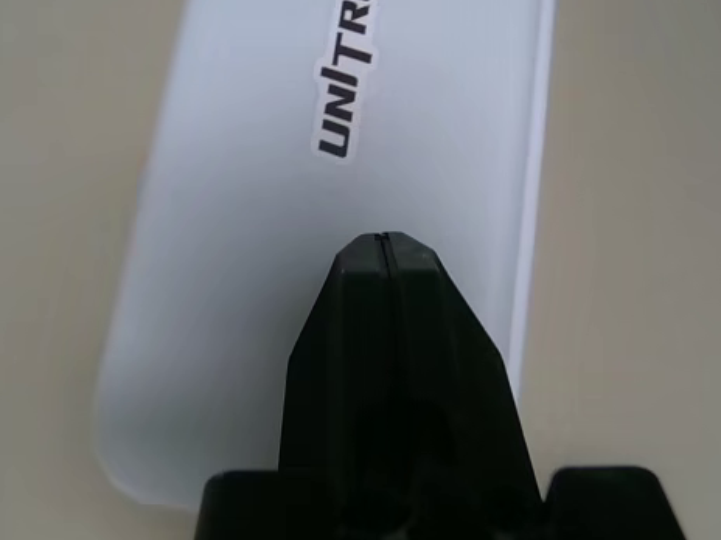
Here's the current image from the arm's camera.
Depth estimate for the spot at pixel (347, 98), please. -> 14.7cm
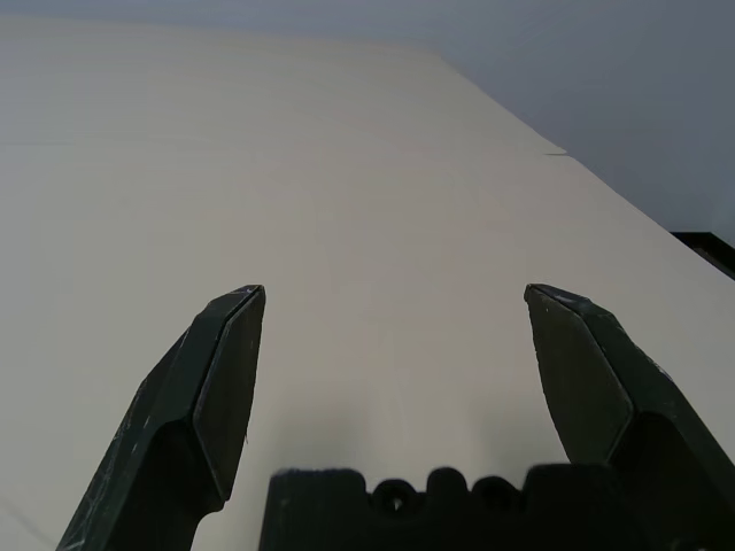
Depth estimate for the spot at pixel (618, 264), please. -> 27.3cm
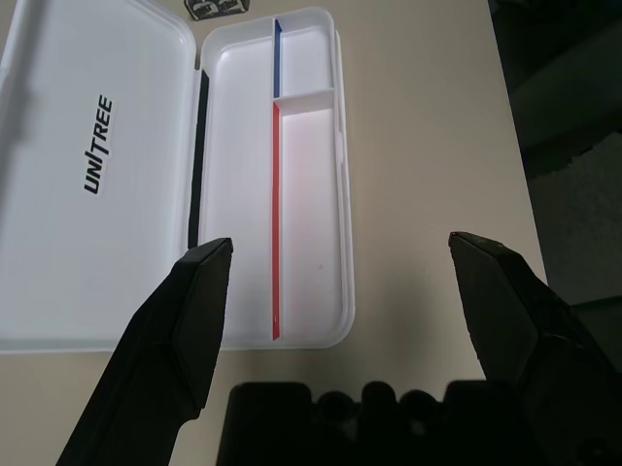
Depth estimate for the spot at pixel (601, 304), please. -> 32.1cm
